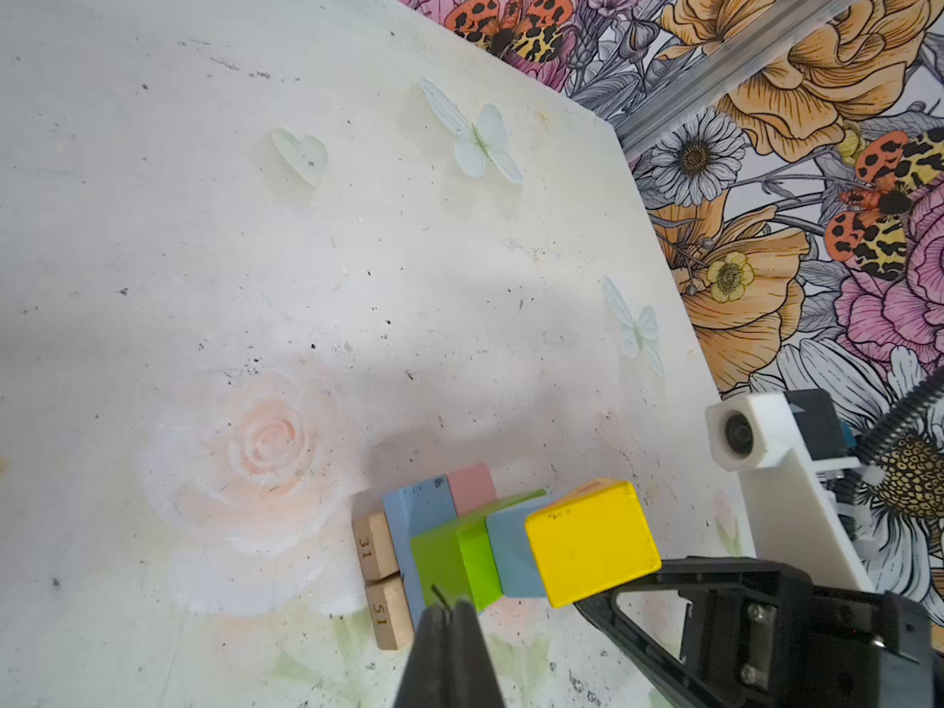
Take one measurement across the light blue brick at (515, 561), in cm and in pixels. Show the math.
Actual size ≈ 3.4 cm
Edges: (511, 597), (522, 502)
Size in the image = √((522 - 511)² + (597 - 502)²) = 96 px
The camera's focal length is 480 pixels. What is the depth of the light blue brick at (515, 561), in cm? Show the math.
Depth = focal length × actual size / size in the image = 480 × 3.4 / 96 = 17.0 cm
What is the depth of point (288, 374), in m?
0.222
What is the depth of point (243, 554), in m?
0.185
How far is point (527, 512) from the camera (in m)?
0.172
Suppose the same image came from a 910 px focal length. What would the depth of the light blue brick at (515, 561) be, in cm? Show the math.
Depth = focal length × actual size / size in the image = 910 × 3.4 / 96 = 32.2 cm
